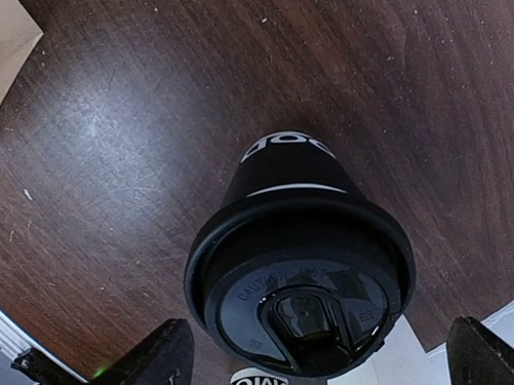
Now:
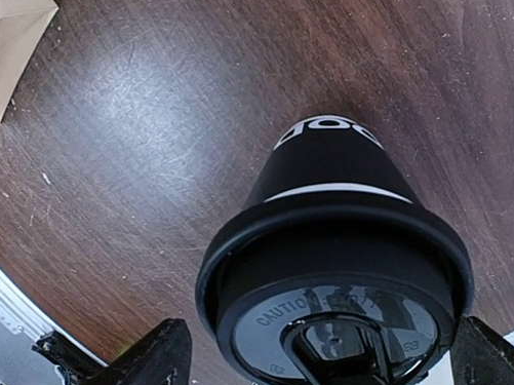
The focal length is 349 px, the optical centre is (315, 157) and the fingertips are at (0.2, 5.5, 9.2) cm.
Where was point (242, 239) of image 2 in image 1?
[220, 230]
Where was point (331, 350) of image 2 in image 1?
[300, 324]
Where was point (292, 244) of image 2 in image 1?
[261, 231]
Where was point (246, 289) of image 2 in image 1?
[229, 268]
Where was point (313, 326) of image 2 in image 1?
[284, 299]
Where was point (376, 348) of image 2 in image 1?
[337, 320]
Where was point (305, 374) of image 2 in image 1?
[279, 347]
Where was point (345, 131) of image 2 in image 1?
[302, 144]
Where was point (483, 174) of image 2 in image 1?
[429, 179]
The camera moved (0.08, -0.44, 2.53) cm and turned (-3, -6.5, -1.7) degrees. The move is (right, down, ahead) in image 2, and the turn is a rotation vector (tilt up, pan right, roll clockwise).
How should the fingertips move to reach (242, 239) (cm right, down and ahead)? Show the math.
In image 1: (220, 230)
Lens distortion: small
With the camera's turn undone = (220, 230) rotated by (3, 6.5, 1.7) degrees = (260, 207)
Parallax in y = 207 − 239 = -32 px
Pixels from centre = 207 − 157 = 50 px
Depth = (focal length × move down − pixels from centre × move ahead) ÷ parallax = (349 × (-0.44) − 50 × 2.53) ÷ (-32) = (-153.56 − 126.5) ÷ (-32) = -280.06 ÷ (-32) = 8.8 cm
Right of the camera = (x − centre x) × depth ÷ focal length = (242 − 315) × 8.8 ÷ 349 = -1.8 cm
Down from the camera = (y − centre y) × depth ÷ focal length = (239 − 157) × 8.8 ÷ 349 = 2.1 cm
From the fingertips = (right, down, depth) − fingertips = (-1.8, 2.1, 8.8) − (0.2, 5.5, 9.2) = (-2.0, -3.4, -0.4) cm
Is that point where the fingertips would close? no
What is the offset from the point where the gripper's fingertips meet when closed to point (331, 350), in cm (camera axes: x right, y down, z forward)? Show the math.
In image 1: (300, 324)
Lens distortion: too large to triangulate
Estimated depth ≈ 9.3 cm
Right of the camera ≈ 0.5 cm
Down from the camera ≈ 5.7 cm
From the fingertips = (right, down, depth) − fingertips = (0.5, 5.7, 9.3) − (0.2, 5.5, 9.2) = (0.3, 0.2, 0.1) cm
Is that point where the fingertips would close? yes
